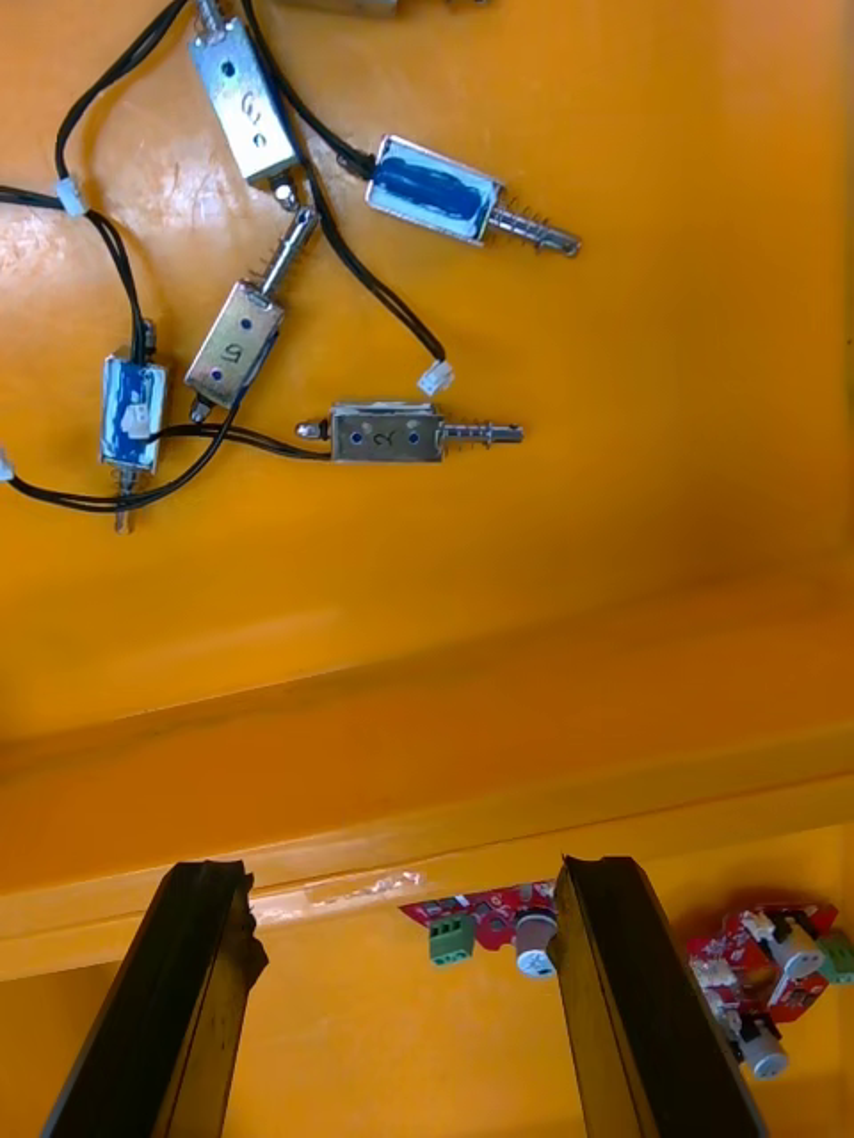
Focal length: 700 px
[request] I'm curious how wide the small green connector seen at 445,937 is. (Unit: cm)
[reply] around 1.7 cm
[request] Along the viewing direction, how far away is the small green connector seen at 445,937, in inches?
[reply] around 10.3 in
